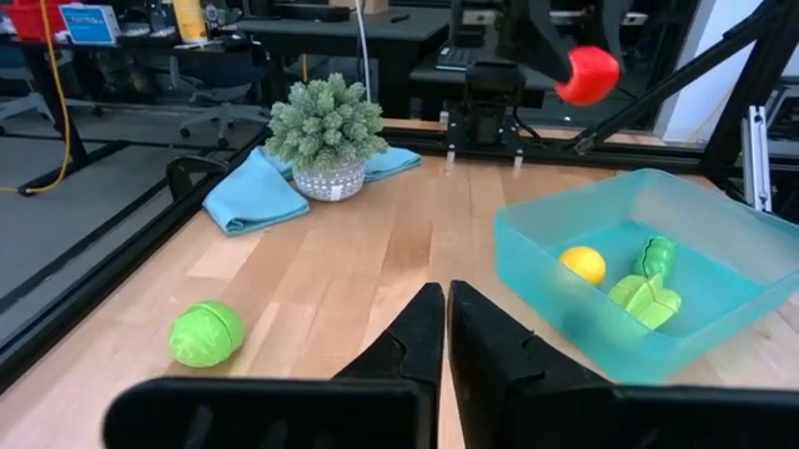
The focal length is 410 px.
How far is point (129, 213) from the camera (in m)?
1.890
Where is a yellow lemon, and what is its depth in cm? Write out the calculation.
Location: (581, 257)
Edge pixels: (567, 249), (604, 274)
Size in the image = √((604 - 567)² + (274 - 249)²) = 45 px
Actual size ≈ 3.9 cm
Depth = focal length · actual size / size in the image = 410 · 3.9 / 45 = 35.5 cm
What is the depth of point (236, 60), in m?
1.714
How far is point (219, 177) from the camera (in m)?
0.541
